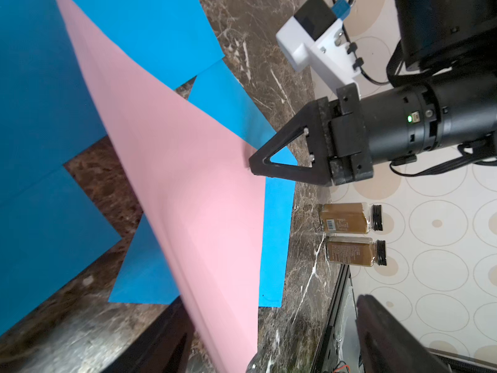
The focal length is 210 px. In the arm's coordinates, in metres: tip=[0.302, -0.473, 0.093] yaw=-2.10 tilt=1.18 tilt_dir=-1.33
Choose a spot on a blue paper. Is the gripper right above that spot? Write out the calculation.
Blue paper: at (44, 236)
Going straight down, the gripper lands at: (169, 286)
Error right in the image ≈ -0.061 m
Error up in the image ≈ 0.028 m
Image right, in the arm's axes = (cos(yaw), sin(yaw)) = (cos(-2.10), sin(-2.10)) = (-0.505, -0.863)
Image up, in the arm's axes = (-sin(yaw), cos(yaw)) = (0.863, -0.505)
Move = error right × image right + error up × image up = -0.061 × (-0.505, -0.863) + 0.028 × (0.863, -0.505) = (0.055, 0.039) m
Target = tip + move = (0.302, -0.473) + (0.055, 0.039) = (0.357, -0.434) m
Length of the move = √(0.055² + 0.039²) = 0.067 m
Lined up (within 0.02 m)? 0.067 ≥ 0.02, so no
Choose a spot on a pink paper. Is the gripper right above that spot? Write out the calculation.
Pink paper: at (199, 192)
Going straight down, the gripper lands at: (169, 286)
Error right in the image ≈ 0.015 m
Error up in the image ≈ 0.059 m
Image right, in the arm's axes = (cos(yaw), sin(yaw)) = (cos(-2.10), sin(-2.10)) = (-0.505, -0.863)
Image up, in the arm's axes = (-sin(yaw), cos(yaw)) = (0.863, -0.505)
Move = error right × image right + error up × image up = 0.015 × (-0.505, -0.863) + 0.059 × (0.863, -0.505) = (0.043, -0.043) m
Target = tip + move = (0.302, -0.473) + (0.043, -0.043) = (0.345, -0.516) m
Length of the move = √(0.043² + (-0.043)²) = 0.061 m
Lined up (within 0.02 m)? 0.061 ≥ 0.02, so no
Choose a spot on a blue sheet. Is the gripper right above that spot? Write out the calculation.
Blue sheet: at (40, 123)
Going straight down, the gripper lands at: (169, 286)
Error right in the image ≈ -0.069 m
Error up in the image ≈ 0.073 m
Image right, in the arm's axes = (cos(yaw), sin(yaw)) = (cos(-2.10), sin(-2.10)) = (-0.505, -0.863)
Image up, in the arm's axes = (-sin(yaw), cos(yaw)) = (0.863, -0.505)
Move = error right × image right + error up × image up = -0.069 × (-0.505, -0.863) + 0.073 × (0.863, -0.505) = (0.098, 0.023) m
Target = tip + move = (0.302, -0.473) + (0.098, 0.023) = (0.400, -0.450) m
Length of the move = √(0.098² + 0.023²) = 0.101 m
Lined up (within 0.02 m)? 0.101 ≥ 0.02, so no
